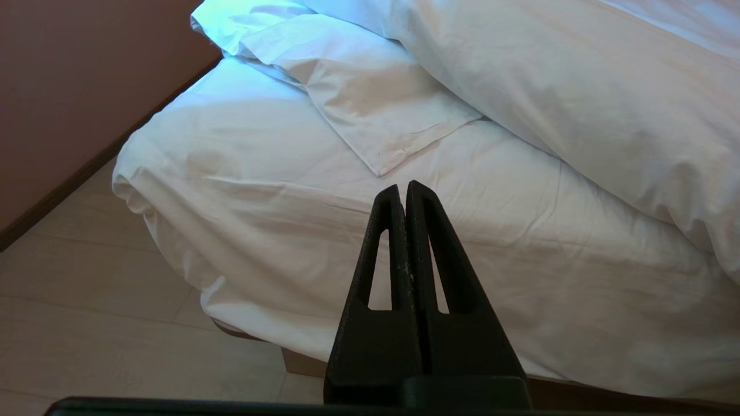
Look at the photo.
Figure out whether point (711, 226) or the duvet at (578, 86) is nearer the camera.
point (711, 226)
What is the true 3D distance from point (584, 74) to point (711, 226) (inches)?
7
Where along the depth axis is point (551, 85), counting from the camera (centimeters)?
40
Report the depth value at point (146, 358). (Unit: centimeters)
85
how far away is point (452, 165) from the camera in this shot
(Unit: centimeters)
44
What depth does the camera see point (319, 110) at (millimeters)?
481
